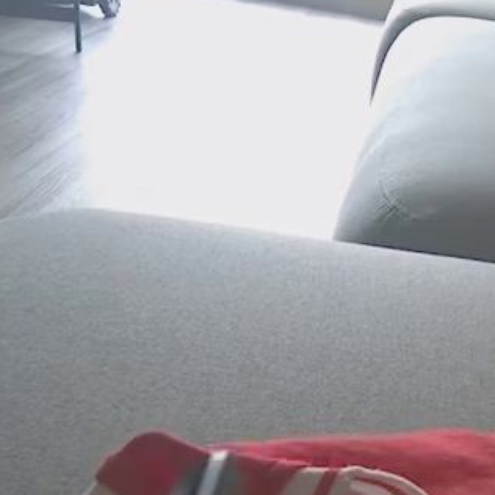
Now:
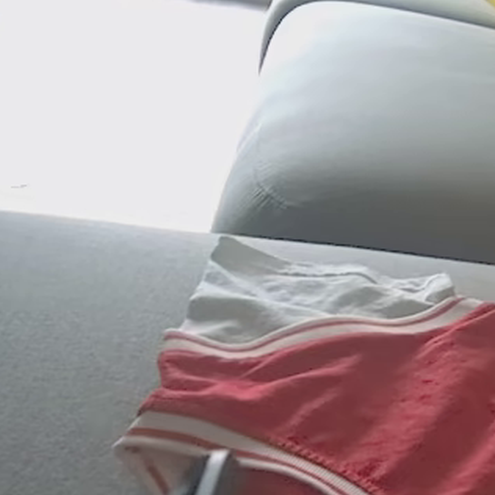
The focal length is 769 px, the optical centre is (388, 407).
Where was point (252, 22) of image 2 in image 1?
[367, 36]
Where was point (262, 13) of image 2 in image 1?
[377, 27]
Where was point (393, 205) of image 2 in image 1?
out of view
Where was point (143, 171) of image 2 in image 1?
[257, 179]
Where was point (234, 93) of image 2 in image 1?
[344, 104]
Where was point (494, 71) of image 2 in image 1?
out of view
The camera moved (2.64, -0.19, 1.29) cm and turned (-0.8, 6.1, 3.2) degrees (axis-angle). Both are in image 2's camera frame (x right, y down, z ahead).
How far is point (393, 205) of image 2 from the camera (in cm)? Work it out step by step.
Same point in image 1: out of view, so can't triangulate
Depth by eye: about 65.7 cm
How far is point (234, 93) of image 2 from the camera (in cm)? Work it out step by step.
Same point in image 1: (344, 104)
Lens distortion: small
Without the rotation = (344, 104) rotated by (0.8, -6.1, -3.2) degrees = (243, 93)
Parallax in x = 243 - 234 = 9 px, too small to triangulate
Depth by eye: about 219.4 cm
